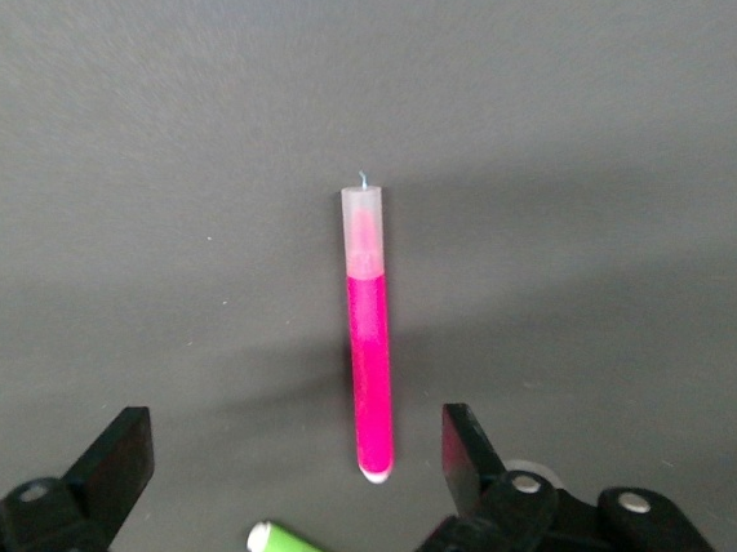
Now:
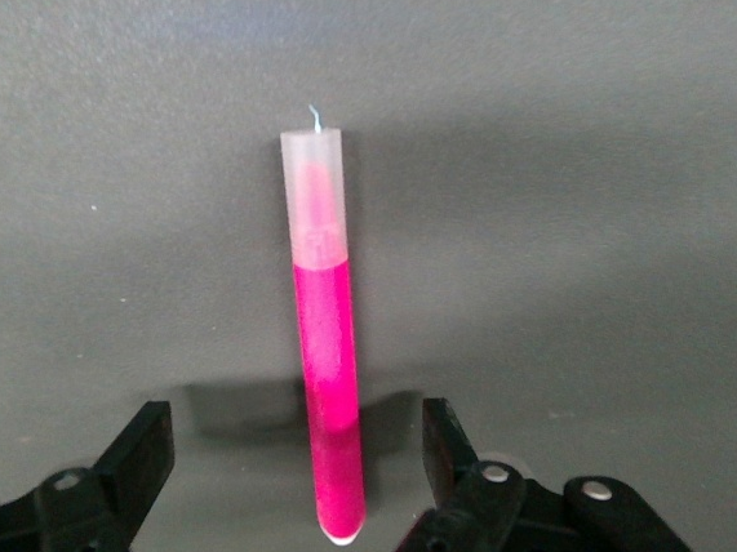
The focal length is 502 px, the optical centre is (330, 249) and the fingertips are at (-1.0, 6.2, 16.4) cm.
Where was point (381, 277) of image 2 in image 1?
[411, 278]
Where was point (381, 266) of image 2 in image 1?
[411, 271]
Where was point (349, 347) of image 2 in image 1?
[386, 328]
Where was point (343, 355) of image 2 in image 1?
[381, 338]
